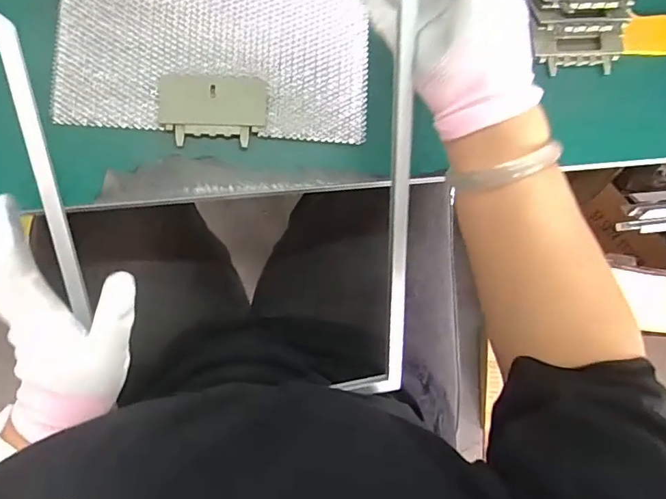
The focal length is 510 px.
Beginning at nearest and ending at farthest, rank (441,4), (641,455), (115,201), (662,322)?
(641,455)
(441,4)
(115,201)
(662,322)

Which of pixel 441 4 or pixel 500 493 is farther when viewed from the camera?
pixel 441 4

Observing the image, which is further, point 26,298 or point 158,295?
point 158,295

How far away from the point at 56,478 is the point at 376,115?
335 mm

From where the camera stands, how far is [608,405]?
302 millimetres

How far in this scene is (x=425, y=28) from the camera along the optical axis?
34.9 centimetres

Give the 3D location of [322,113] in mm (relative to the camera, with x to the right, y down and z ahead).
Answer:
(-9, -113, 421)

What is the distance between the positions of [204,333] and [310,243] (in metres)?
0.161

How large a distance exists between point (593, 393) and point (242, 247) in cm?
86.4

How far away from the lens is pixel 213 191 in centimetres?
41.1

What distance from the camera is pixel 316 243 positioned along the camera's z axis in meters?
0.564

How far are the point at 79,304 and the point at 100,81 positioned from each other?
0.179m

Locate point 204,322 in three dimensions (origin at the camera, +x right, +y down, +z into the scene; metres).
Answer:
(-0.148, 0.085, 0.576)

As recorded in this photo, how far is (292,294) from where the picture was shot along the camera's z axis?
0.569m

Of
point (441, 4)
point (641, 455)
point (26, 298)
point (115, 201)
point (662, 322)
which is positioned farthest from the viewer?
point (662, 322)

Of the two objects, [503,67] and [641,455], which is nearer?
[641,455]

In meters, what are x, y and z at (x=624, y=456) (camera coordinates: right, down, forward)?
(0.151, 0.108, 0.273)

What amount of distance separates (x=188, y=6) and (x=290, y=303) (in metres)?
0.314

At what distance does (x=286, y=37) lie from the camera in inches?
16.58

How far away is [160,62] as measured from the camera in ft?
1.330

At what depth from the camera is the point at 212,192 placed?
411 millimetres

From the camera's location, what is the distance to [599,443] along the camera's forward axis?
0.282 meters

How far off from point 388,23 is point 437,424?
1.318 feet
